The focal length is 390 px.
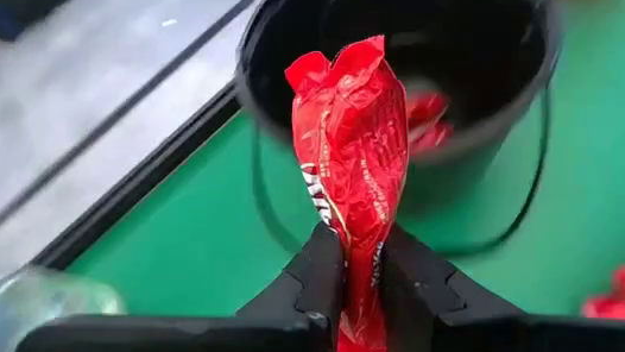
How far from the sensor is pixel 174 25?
1.923 m

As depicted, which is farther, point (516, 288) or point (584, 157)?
point (584, 157)

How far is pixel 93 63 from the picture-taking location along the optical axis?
76.17 inches

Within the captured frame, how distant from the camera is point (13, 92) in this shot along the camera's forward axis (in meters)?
1.976

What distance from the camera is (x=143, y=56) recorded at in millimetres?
1862

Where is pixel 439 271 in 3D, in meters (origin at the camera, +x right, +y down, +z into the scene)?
(0.024, 0.018, 0.074)

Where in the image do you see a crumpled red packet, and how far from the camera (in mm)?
(352, 159), 89 mm

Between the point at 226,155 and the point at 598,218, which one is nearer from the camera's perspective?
the point at 598,218

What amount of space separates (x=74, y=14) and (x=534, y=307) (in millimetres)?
2704

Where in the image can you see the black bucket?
[398,63]

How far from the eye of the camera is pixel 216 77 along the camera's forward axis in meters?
1.665

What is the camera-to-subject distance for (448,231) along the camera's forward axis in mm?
291

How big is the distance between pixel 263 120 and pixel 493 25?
16.9cm

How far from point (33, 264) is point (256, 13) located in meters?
0.312

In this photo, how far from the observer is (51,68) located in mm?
2000

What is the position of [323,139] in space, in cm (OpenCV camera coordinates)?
(0.3, -0.9, 9.1)

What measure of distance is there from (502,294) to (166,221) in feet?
0.928

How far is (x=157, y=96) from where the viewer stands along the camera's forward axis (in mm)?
1692

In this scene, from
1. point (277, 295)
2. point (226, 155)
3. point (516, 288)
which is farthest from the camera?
point (226, 155)
